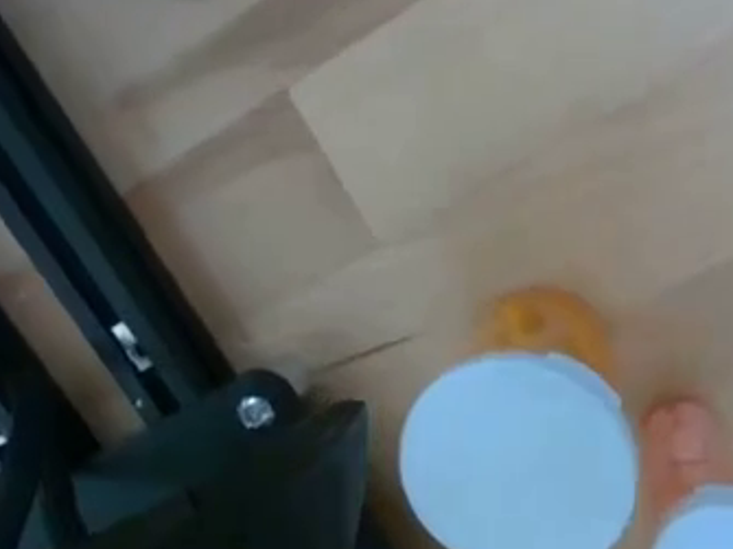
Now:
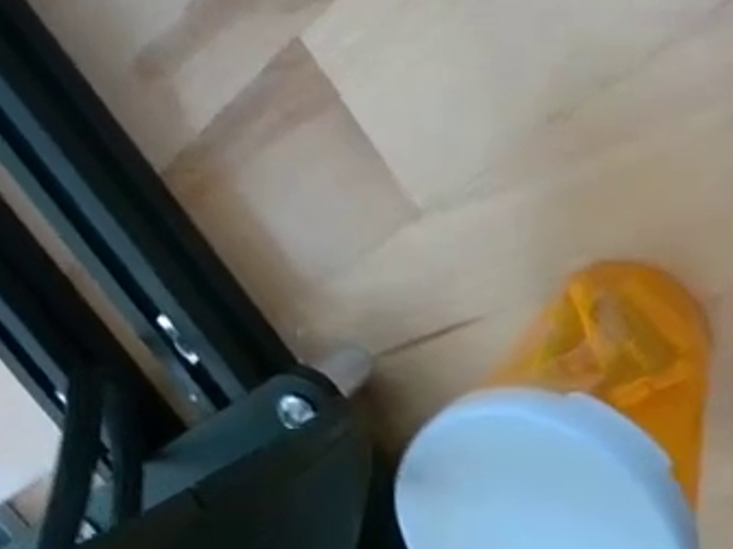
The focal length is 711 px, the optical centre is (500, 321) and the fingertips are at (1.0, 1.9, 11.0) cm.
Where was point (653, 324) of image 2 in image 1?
[575, 332]
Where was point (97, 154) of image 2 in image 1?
[65, 171]
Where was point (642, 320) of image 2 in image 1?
[567, 328]
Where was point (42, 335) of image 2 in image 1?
out of view
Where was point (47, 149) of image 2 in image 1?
[23, 161]
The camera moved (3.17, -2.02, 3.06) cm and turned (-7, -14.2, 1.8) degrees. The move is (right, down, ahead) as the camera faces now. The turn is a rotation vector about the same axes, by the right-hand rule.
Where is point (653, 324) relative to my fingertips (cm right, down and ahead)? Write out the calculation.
In image 1: (575, 332)
Lens distortion: small
Corrected for the turn = (575, 332) rotated by (7, 14.2, -1.8) degrees = (762, 237)
Shift in x = 762 − 653 = 109 px
Pixels from centre = 762 − 500 = 262 px
Depth = (focal length × move right − pixels from centre × move ahead) ÷ shift = (711 × 3.17 − 262 × 3.06) ÷ 109 = (2253.87 − 801.72) ÷ 109 = 1452.15 ÷ 109 = 13.3 cm
Right of the camera = (x − centre x) × depth ÷ focal length = (653 − 500) × 13.3 ÷ 711 = 2.9 cm
Down from the camera = (y − centre y) × depth ÷ focal length = (324 − 321) × 13.3 ÷ 711 = 0.1 cm
Offset = (right, down, depth) − fingertips = (2.9, 0.1, 13.3) − (1.0, 1.9, 11.0) = (1.9, -1.8, 2.3) cm
Between the fingers? no
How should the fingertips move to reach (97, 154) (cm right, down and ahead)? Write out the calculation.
In image 1: (65, 171)
Lens distortion: small
Corrected for the turn = (65, 171) rotated by (7, 14.2, -1.8) degrees = (265, 109)
Shift in x = 265 − 97 = 168 px
Pixels from centre = 265 − 500 = -235 px
Depth = (focal length × move right − pixels from centre × move ahead) ÷ shift = (711 × 3.17 − (-235) × 3.06) ÷ 168 = (2253.87 − (-719.1)) ÷ 168 = 2972.97 ÷ 168 = 17.7 cm
Right of the camera ≈ -10.2 cm
Down from the camera ≈ -4.2 cm
Offset = (right, down, depth) − fingertips = (-10.2, -4.2, 17.7) − (1.0, 1.9, 11.0) = (-11.2, -6.1, 6.7) cm
Between the fingers? no
